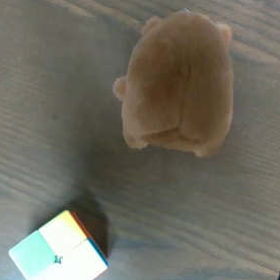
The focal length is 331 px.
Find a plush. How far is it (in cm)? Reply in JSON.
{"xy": [180, 81], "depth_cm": 22.2}
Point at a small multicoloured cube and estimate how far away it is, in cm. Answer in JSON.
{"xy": [59, 258], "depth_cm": 22.2}
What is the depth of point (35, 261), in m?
0.222
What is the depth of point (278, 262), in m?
0.277
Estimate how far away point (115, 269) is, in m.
0.273
